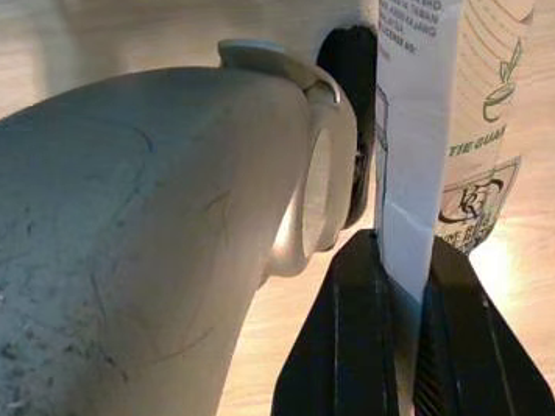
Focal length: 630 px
Q: Give me the depth of the flat white printed paper packet located at (457, 10). Answer in a sentence.
A: The flat white printed paper packet located at (457, 10) is at a depth of 2.6 inches.
Q: Give me the depth of pixel (159, 209). Answer in a sentence.
A: Pixel (159, 209) is at a depth of 5.0 inches.
Q: Give me the depth of pixel (307, 137). Answer in a sentence.
A: Pixel (307, 137) is at a depth of 12.2 inches.
Q: Give me the depth of pixel (407, 44). Answer in a sentence.
A: Pixel (407, 44) is at a depth of 2.9 inches.
Q: Give me the depth of pixel (201, 184). Answer in a sentence.
A: Pixel (201, 184) is at a depth of 5.6 inches.
